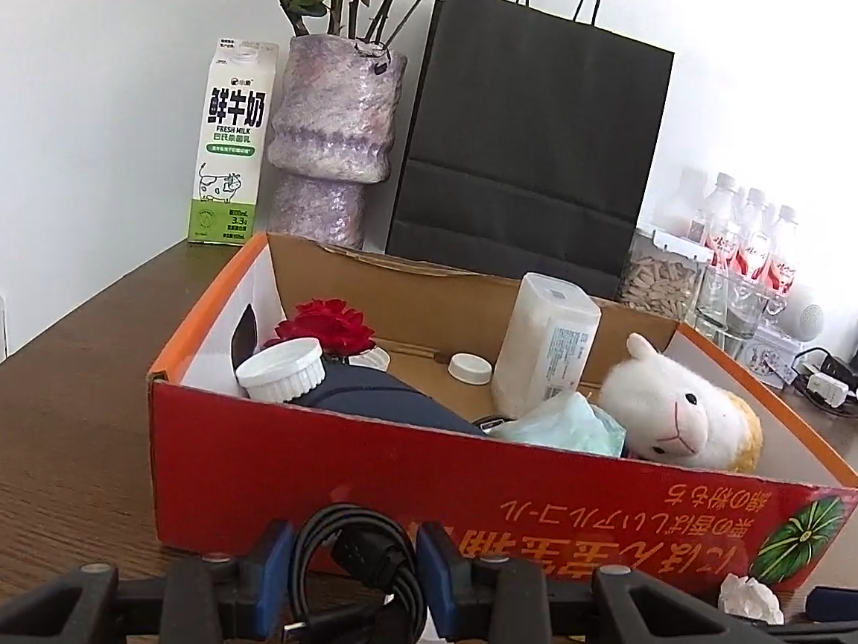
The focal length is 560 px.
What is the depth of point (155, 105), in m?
0.612
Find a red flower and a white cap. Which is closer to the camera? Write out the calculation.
Red flower: pixel (339, 326), depth ≈ 30.0 cm
White cap: pixel (285, 370), depth ≈ 24.1 cm
Compare the depths: 24.1 < 30.0
Closer: white cap
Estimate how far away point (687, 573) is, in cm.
20.5
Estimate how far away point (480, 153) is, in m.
0.520
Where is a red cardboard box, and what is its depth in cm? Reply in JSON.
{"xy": [232, 461], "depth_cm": 17.1}
